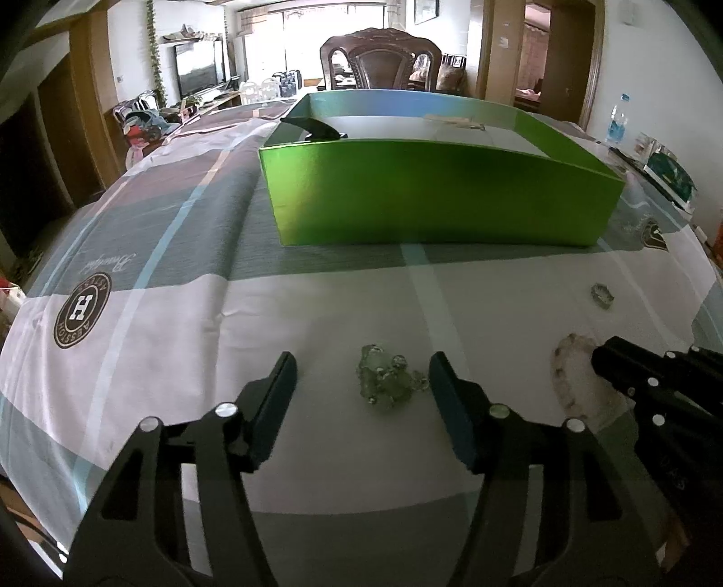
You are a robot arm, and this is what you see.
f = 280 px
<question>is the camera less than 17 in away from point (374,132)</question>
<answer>yes</answer>
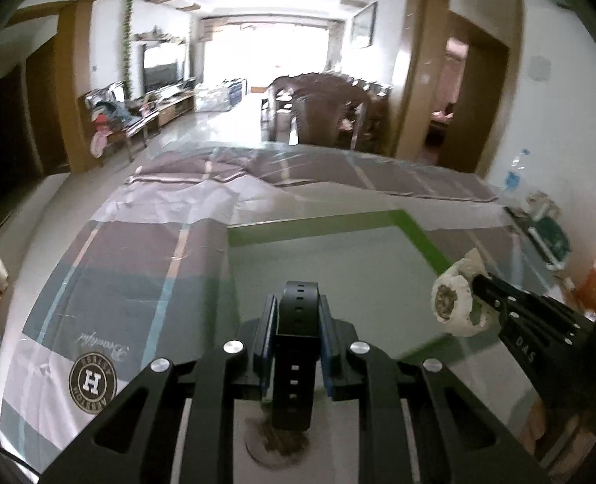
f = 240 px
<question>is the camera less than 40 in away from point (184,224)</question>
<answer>yes</answer>
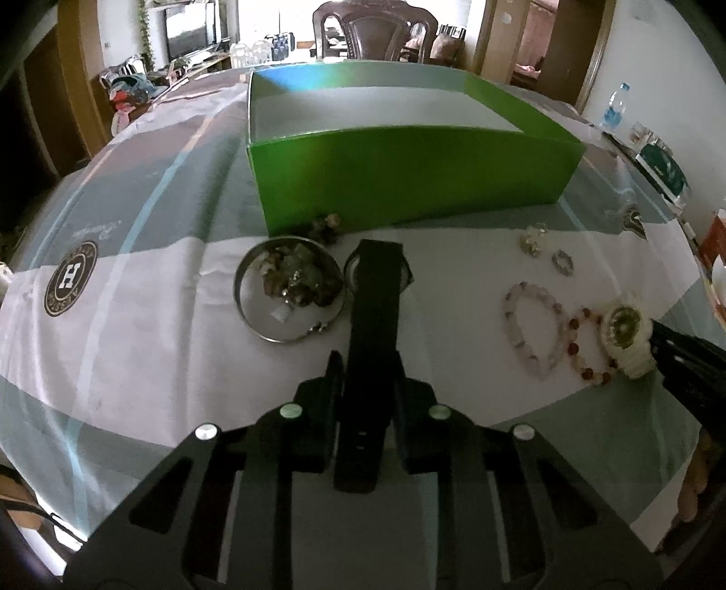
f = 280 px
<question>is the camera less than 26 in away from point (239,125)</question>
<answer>yes</answer>
